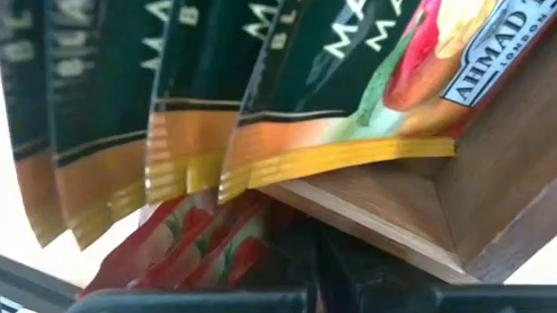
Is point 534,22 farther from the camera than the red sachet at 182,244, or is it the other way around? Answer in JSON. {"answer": "red sachet at 182,244"}
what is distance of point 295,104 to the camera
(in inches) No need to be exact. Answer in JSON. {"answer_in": 3}
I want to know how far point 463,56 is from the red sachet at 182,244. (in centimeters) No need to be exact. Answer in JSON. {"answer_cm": 8}
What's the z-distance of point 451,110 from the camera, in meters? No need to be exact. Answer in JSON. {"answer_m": 0.08}
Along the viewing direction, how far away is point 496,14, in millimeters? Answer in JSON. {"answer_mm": 66}
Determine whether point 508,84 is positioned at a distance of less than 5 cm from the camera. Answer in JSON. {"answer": false}
